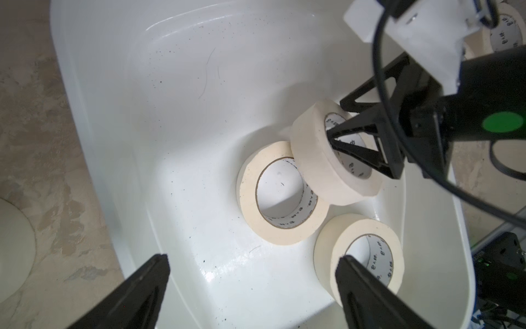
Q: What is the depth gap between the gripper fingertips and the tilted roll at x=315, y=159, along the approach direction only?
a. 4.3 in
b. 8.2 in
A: a.
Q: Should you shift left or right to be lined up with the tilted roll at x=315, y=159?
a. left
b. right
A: b.
